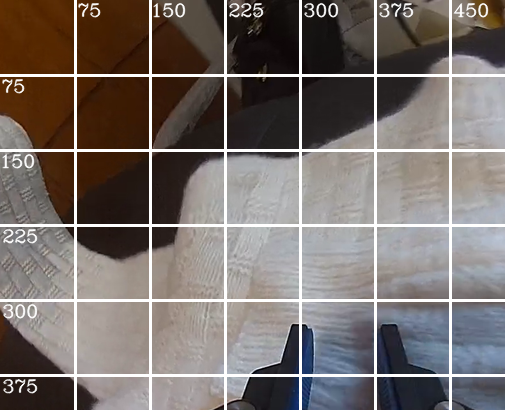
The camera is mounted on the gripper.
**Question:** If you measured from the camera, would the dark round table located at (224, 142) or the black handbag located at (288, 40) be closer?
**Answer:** The dark round table

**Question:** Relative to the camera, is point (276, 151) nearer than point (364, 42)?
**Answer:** Yes

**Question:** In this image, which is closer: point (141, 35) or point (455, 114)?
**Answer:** Point (455, 114)

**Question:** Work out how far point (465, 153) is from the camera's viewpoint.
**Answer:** 0.153 meters

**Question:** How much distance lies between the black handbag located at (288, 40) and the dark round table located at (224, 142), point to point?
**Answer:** 0.316 meters

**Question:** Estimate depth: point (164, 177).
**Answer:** 0.504 meters

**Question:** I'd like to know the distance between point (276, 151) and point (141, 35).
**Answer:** 1.226 meters

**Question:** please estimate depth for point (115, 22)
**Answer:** 1.248 meters

